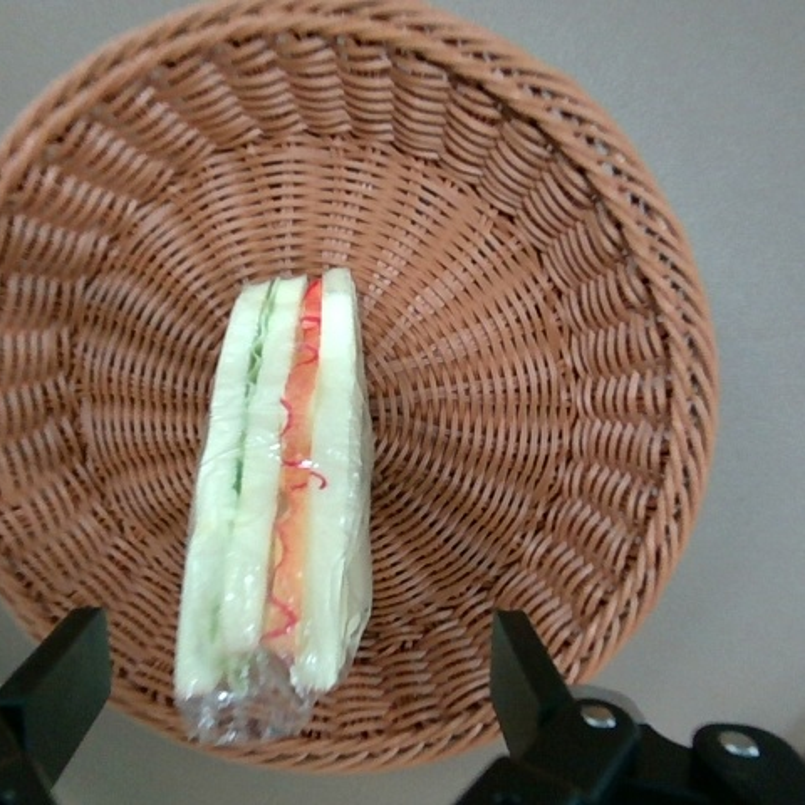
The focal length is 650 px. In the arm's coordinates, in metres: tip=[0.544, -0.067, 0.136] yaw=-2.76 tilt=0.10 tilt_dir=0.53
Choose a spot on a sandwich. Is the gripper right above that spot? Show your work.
Sandwich: pixel (284, 505)
Spot straight below the gripper: (321, 569)
Gap right in the image ≈ -0.013 m
Gap up in the image ≈ 0.017 m
Image right, in the arm's axes = (cos(yaw), sin(yaw)) = (cos(-2.76), sin(-2.76)) = (-0.928, -0.372)
Image up, in the arm's axes = (-sin(yaw), cos(yaw)) = (0.372, -0.928)
Move = gap right × image right + gap up × image up = -0.013 × (-0.928, -0.372) + 0.017 × (0.372, -0.928) = (0.018, -0.011) m
New position = tip + move = (0.544, -0.067) + (0.018, -0.011) = (0.562, -0.078) m
Distance to move = √(0.018² + (-0.011)²) = 0.021 m
Lined up (within 0.02 m)? 0.021 ≥ 0.02, so no
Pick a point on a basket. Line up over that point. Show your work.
Basket: pixel (534, 336)
Spot straight below the gripper: (321, 569)
Gap right in the image ≈ 0.077 m
Gap up in the image ≈ 0.063 m
Image right, in the arm's axes = (cos(yaw), sin(yaw)) = (cos(-2.76), sin(-2.76)) = (-0.928, -0.372)
Image up, in the arm's axes = (-sin(yaw), cos(yaw)) = (0.372, -0.928)
Move = gap right × image right + gap up × image up = 0.077 × (-0.928, -0.372) + 0.063 × (0.372, -0.928) = (-0.048, -0.087) m
New position = tip + move = (0.544, -0.067) + (-0.048, -0.087) = (0.496, -0.154) m
Distance to move = √((-0.048)² + (-0.087)²) = 0.099 m
Lined up already (within 0.02 m)? 0.099 ≥ 0.02, so no
